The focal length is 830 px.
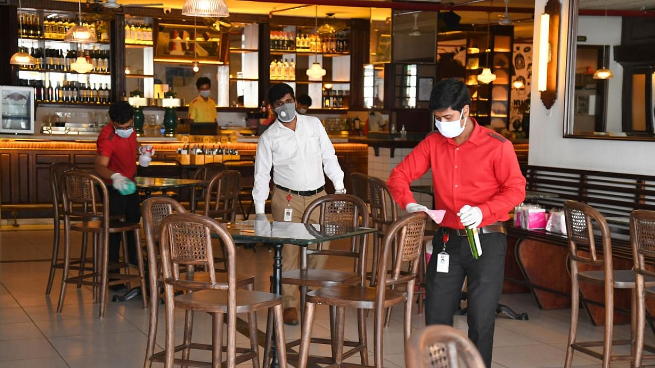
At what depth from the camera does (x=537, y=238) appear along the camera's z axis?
21.4 ft

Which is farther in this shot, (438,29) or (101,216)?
(438,29)

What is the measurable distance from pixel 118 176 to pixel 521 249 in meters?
3.22

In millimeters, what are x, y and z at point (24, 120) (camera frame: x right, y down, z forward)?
(-4026, -841, 10977)

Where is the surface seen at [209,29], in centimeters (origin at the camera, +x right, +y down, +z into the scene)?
(-202, -263, 1405)

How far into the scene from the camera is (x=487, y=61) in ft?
52.1

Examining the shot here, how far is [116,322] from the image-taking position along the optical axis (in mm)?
5742

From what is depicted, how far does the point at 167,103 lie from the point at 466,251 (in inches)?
373

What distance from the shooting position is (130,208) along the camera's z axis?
6812mm

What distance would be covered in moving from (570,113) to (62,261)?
16.4 feet

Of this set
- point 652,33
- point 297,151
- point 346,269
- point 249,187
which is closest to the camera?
point 297,151

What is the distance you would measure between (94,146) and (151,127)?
0.91m

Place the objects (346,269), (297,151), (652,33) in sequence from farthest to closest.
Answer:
1. (346,269)
2. (652,33)
3. (297,151)

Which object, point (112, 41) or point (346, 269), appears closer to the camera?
point (346, 269)

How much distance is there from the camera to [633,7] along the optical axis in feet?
22.5

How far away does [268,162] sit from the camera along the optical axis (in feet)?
18.6

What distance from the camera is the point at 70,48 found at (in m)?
13.2

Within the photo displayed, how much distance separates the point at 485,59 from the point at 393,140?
5791 mm

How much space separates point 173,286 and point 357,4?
9043 millimetres

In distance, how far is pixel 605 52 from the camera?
7.09 m

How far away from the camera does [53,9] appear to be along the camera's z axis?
12.7 metres

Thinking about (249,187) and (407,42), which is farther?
(407,42)

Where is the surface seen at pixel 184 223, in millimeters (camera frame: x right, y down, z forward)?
(-615, 171, 3551)
